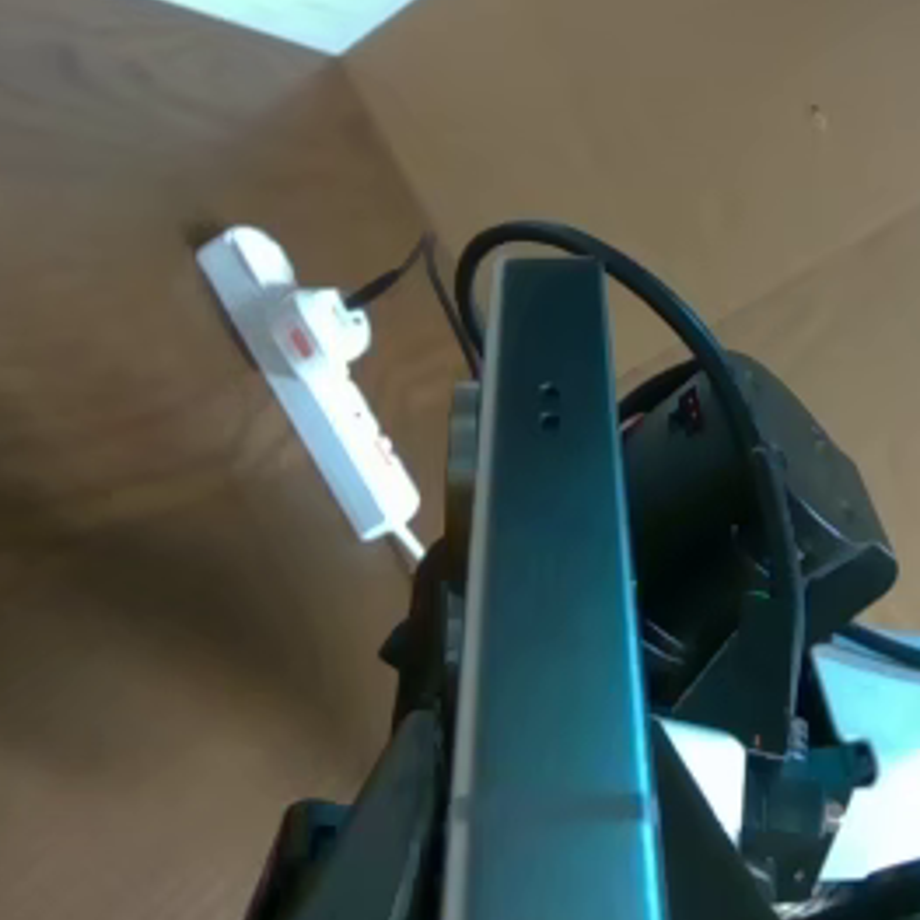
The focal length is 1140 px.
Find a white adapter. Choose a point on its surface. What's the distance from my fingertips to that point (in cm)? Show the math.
Where the fingertips would meet: at (556, 775), depth ≈ 9.5 cm
White adapter: at (306, 334), depth ≈ 68.1 cm
Ahead = object depth - fingertip depth = 68.1 - 9.5 = 58.6 cm
Right of the fingertips ≈ -15.6 cm
Down from the fingertips ≈ -5.7 cm
Distance = sqrt(ahead^2 + right^2 + down^2) = sqrt(58.6^2 + (-15.6)^2 + (-5.7)^2) = 60.9 cm
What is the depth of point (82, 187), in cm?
63.2
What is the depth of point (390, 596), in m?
0.702
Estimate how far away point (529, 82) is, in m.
1.089
